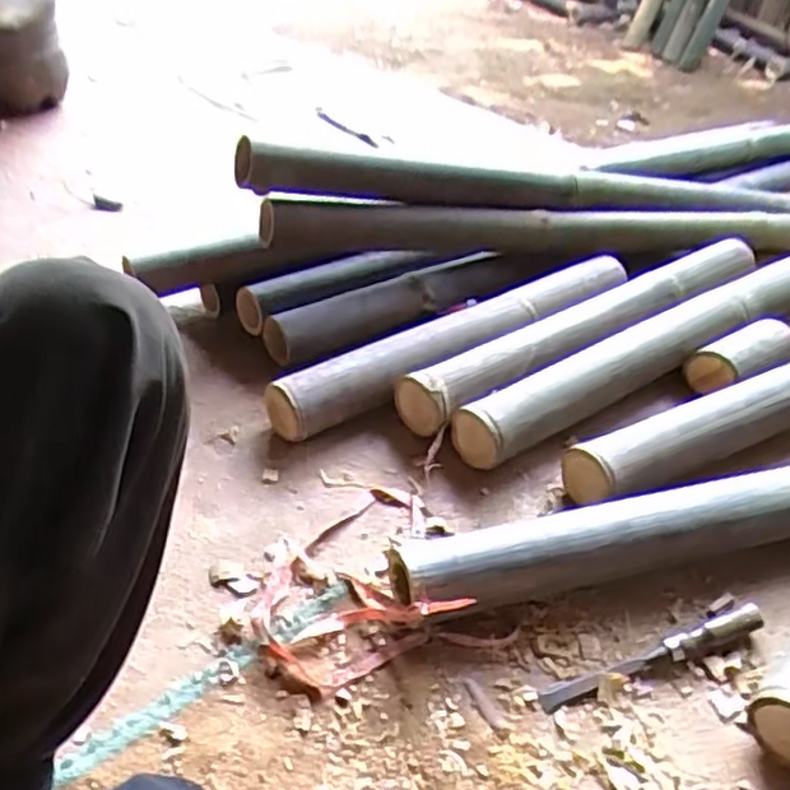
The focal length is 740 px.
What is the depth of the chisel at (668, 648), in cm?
69.2
